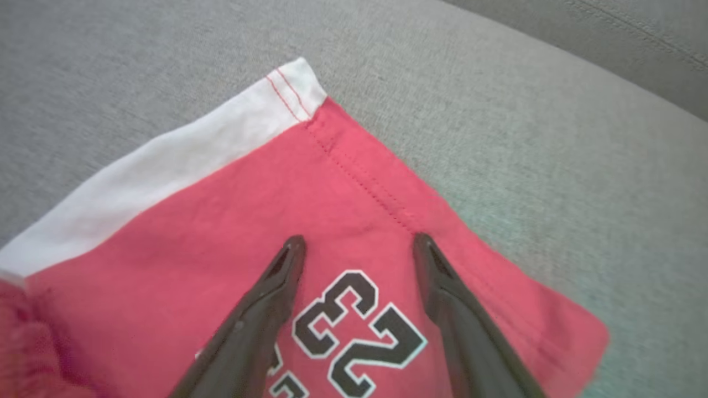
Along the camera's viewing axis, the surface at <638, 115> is 0.144 m out.
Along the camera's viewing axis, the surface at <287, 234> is 0.102 m out.
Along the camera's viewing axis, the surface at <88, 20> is 0.129 m out.
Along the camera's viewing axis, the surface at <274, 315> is 0.079 m out.
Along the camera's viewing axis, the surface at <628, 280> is 0.108 m out.
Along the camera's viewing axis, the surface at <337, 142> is 0.114 m out.
